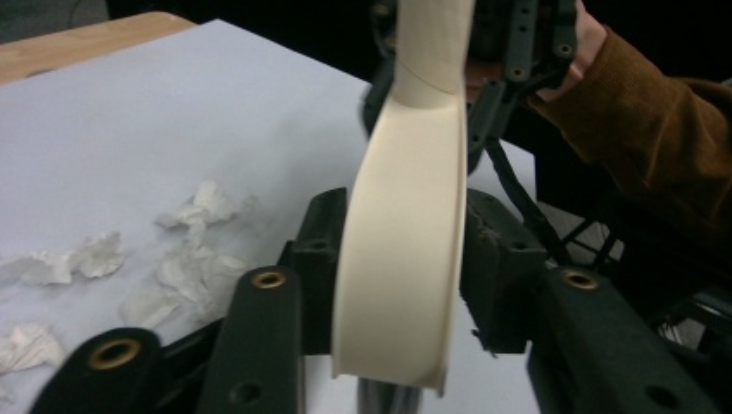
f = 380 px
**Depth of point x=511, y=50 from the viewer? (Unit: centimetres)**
18.6

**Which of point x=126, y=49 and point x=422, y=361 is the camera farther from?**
point x=126, y=49

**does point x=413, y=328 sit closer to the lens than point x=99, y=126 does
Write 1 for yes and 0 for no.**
1

